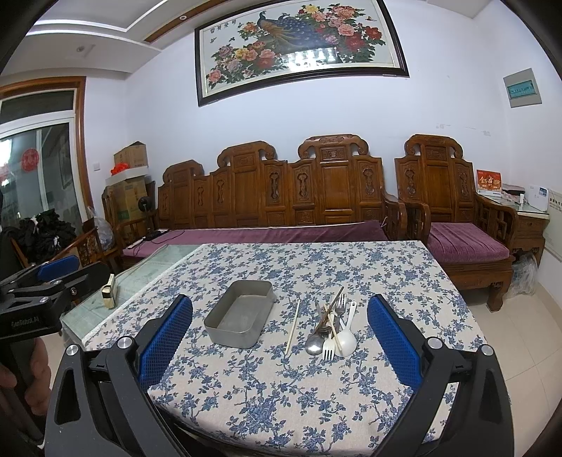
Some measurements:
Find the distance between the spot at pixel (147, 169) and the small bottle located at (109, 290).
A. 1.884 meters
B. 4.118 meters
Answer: A
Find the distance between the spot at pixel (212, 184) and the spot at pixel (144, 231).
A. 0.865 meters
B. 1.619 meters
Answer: A
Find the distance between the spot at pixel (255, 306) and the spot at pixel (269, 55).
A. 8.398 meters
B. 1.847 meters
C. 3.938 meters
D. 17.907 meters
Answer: B
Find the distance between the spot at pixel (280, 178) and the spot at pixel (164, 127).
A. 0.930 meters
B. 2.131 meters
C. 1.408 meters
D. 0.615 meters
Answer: C
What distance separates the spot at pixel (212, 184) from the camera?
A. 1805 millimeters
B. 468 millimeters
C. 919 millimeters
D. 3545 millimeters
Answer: A
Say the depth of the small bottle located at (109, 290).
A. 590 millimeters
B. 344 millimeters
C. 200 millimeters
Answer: A
